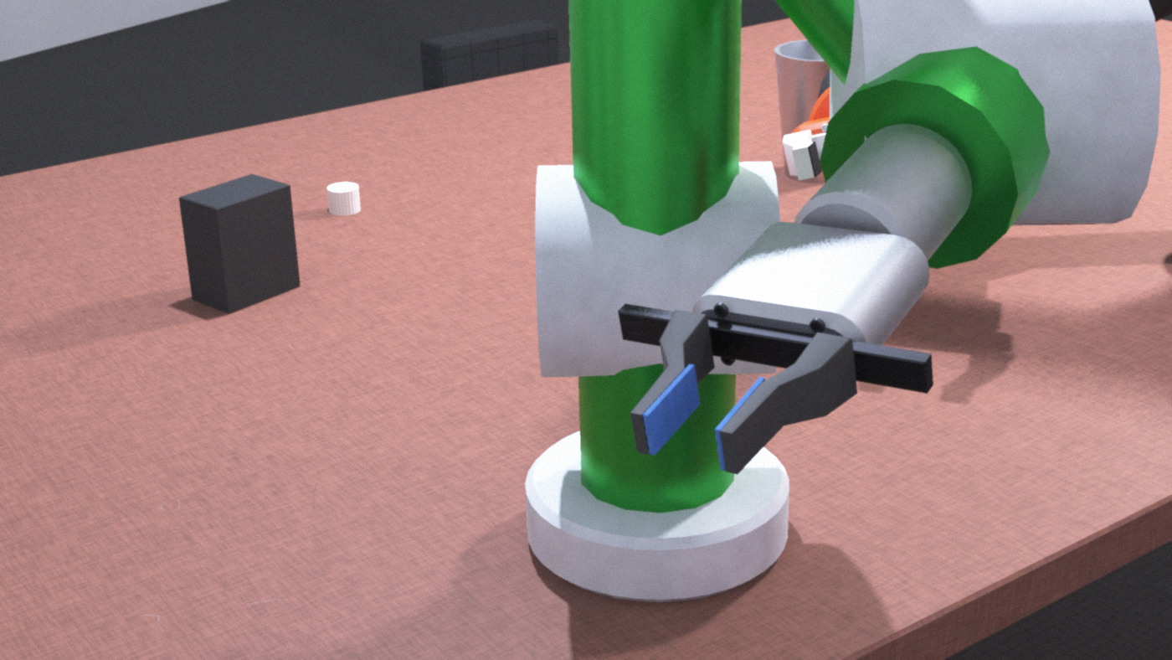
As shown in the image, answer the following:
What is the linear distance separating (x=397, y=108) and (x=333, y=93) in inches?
100.41

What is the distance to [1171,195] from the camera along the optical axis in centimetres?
127.5

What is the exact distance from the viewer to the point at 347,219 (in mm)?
1268

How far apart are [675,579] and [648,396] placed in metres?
0.286

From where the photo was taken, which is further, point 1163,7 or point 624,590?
point 1163,7

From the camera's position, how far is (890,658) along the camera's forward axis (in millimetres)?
733

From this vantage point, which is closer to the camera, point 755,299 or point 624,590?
point 755,299

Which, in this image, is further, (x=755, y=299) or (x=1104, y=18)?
(x=1104, y=18)

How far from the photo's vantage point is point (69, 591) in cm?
77.9

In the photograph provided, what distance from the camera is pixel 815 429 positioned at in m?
0.919

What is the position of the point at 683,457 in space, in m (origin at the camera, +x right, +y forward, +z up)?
(0.046, 0.758, -0.060)

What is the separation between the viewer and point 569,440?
2.746 ft

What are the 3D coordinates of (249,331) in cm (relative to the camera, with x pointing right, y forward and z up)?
(-22.4, 106.7, -0.1)

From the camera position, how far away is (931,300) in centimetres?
109.0

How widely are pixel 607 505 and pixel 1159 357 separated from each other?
0.418 m

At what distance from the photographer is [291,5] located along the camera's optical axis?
197.38 inches

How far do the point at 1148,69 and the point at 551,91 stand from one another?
3.442ft
